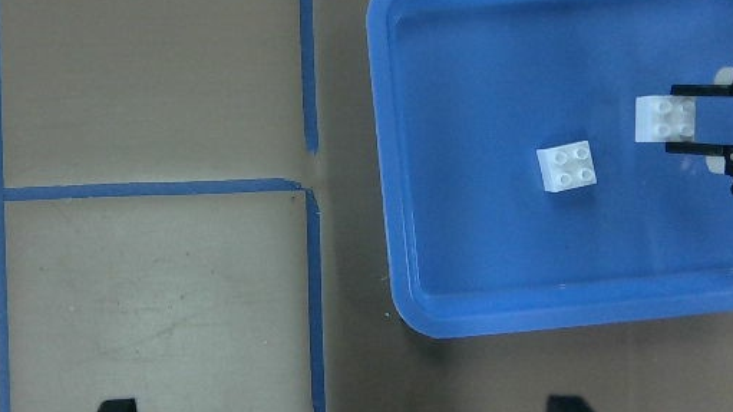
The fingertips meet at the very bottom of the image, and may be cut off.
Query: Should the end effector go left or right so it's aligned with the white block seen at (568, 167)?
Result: Right, as far as I can tell.
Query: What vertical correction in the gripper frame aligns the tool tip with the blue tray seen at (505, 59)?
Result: Go 99 millimetres up.
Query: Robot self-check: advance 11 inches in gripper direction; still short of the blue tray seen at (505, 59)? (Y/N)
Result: Y
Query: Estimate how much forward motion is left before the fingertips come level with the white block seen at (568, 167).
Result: About 333 millimetres.
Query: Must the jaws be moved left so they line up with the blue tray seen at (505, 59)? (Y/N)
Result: N
